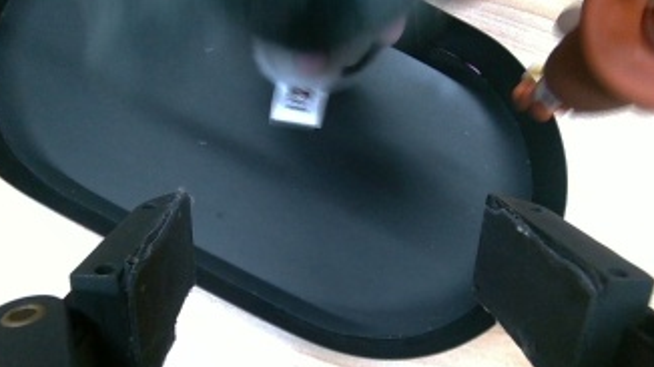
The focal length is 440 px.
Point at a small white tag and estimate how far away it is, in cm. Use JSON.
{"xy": [297, 111], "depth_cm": 21.8}
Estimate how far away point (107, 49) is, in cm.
22.6
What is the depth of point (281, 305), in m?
0.21
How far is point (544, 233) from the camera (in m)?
0.08
